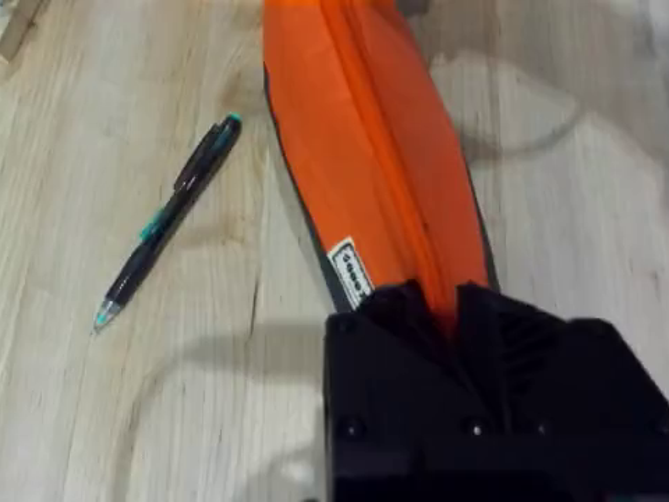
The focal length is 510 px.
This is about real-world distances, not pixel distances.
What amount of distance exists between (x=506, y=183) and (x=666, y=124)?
0.10 metres

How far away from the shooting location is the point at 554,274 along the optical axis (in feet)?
0.90

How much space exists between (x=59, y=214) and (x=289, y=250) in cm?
14.3

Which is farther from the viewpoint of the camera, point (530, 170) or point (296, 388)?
point (530, 170)

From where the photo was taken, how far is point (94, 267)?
290mm

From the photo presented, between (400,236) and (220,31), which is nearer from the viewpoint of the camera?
(400,236)

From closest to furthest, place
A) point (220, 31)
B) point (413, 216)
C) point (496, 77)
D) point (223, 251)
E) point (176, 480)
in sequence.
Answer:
1. point (413, 216)
2. point (176, 480)
3. point (223, 251)
4. point (496, 77)
5. point (220, 31)

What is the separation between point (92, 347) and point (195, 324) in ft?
0.20

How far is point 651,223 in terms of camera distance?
0.28m

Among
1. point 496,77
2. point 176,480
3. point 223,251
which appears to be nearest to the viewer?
point 176,480

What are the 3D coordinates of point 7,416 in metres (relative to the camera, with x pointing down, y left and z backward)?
(0.090, 0.178, -0.269)

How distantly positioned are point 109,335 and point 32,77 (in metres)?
0.19

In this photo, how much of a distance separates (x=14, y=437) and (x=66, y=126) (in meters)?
0.19

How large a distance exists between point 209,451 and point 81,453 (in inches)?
2.72

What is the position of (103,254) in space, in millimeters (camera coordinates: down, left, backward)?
(2, 135, -292)

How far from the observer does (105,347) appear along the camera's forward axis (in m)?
0.28

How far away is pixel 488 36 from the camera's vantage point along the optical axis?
12.46 inches

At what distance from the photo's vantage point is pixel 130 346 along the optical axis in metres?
0.28

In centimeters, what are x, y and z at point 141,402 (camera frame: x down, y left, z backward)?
(8.1, 10.3, -26.7)

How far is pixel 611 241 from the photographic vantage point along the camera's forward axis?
0.28 meters

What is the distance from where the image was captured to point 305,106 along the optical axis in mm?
225

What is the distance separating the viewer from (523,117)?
0.30 metres
